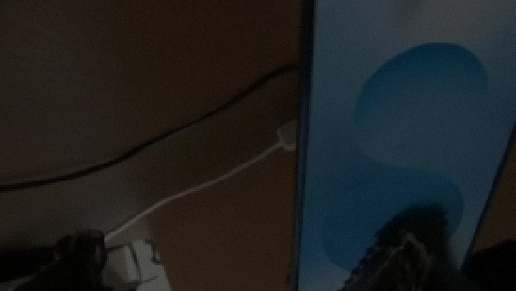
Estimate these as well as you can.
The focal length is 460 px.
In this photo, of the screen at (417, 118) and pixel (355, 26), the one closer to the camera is pixel (355, 26).
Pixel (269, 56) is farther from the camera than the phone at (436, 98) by 0.172 m.
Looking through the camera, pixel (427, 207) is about 0.166 m away.
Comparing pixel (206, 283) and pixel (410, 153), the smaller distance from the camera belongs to pixel (410, 153).
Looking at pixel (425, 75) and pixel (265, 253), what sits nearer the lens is pixel (425, 75).
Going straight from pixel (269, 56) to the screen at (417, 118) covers 0.181 m.
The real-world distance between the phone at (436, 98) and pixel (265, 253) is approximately 0.792 m.
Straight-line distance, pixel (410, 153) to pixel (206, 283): 0.798 m.
